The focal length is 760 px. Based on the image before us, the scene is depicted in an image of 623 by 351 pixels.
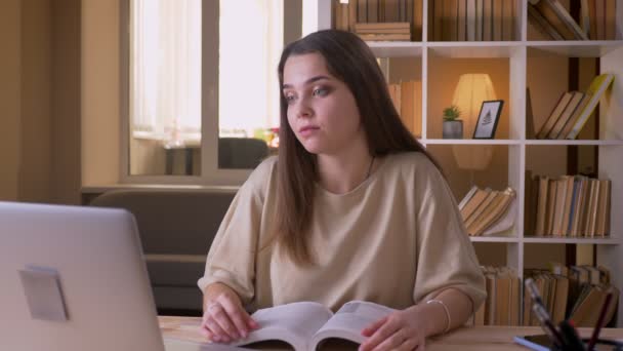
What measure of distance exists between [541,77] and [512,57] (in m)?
1.43

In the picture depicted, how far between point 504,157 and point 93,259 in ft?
12.9

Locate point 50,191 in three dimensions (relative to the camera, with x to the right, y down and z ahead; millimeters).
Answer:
(-1859, 113, 5387)

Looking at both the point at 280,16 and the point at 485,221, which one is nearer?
the point at 485,221

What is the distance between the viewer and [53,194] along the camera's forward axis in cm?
538

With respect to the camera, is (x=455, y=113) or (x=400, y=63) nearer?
(x=455, y=113)

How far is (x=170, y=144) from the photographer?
5785 mm

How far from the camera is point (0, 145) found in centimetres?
475

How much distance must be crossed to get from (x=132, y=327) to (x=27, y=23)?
4.70 m

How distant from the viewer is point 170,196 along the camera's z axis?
4.75 metres

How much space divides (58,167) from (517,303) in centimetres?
361

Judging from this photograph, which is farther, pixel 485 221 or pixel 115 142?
pixel 115 142

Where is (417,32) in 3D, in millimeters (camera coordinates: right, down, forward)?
(433, -584, 3088)

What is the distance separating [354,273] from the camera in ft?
4.90

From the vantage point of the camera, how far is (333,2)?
306 centimetres

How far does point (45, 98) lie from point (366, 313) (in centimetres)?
463

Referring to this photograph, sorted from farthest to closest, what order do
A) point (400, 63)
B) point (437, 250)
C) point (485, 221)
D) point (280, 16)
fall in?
1. point (280, 16)
2. point (400, 63)
3. point (485, 221)
4. point (437, 250)

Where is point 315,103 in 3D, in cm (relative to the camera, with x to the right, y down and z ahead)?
(1, -14, 148)

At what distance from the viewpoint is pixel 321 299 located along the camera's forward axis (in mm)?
1494

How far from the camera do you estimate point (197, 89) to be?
565cm

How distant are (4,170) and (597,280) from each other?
360cm

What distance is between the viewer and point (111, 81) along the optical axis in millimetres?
5727

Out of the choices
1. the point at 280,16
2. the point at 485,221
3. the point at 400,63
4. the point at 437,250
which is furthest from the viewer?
the point at 280,16
